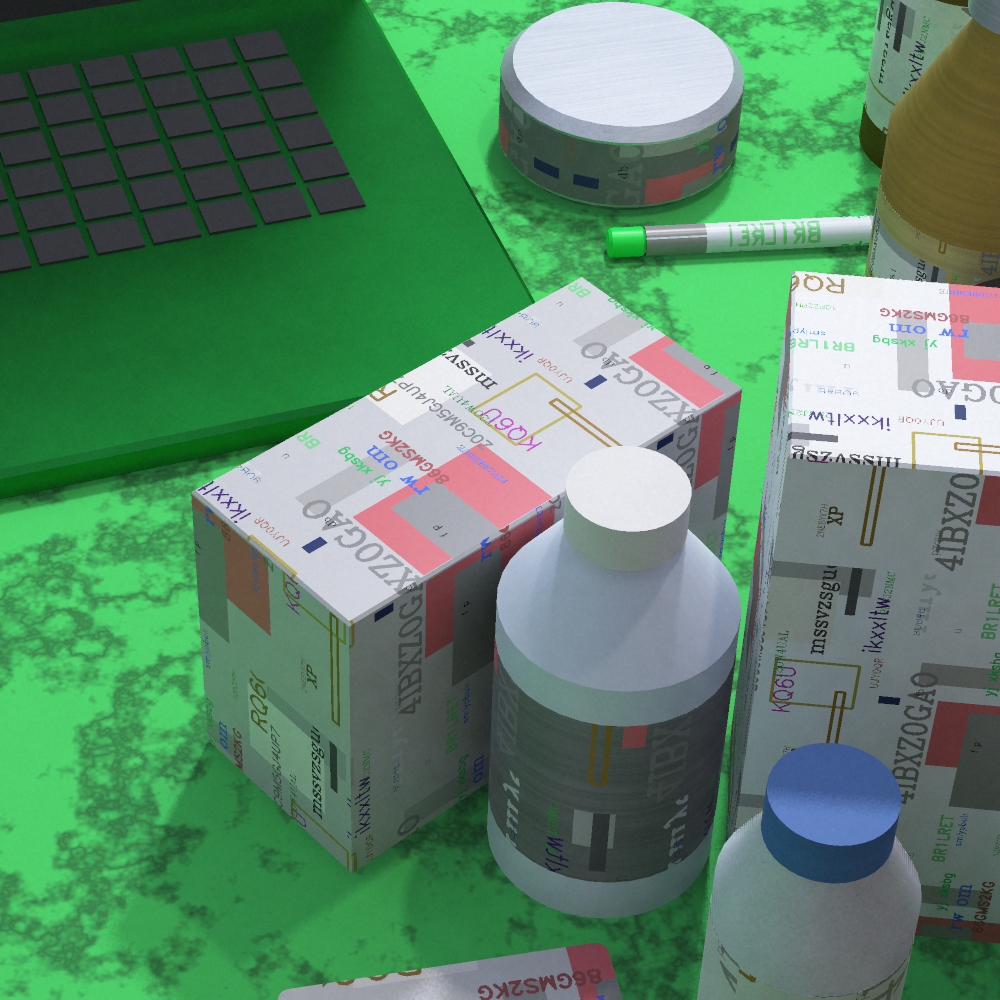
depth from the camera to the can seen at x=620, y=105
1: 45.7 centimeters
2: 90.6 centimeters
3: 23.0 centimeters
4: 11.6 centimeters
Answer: 2
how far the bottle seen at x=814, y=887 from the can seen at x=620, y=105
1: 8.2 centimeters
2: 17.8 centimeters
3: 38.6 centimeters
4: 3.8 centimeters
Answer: 3
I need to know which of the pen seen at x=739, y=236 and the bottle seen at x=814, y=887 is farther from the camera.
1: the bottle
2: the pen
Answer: 2
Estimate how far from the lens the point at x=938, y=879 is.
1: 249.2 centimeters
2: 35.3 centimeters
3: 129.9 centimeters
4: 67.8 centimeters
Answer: 4
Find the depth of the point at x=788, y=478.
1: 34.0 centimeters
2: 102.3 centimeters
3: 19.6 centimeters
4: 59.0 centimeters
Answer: 4
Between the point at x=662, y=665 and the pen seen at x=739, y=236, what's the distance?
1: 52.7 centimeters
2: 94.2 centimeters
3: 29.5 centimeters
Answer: 3
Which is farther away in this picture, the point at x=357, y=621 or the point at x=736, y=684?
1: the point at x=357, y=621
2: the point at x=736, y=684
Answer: 2
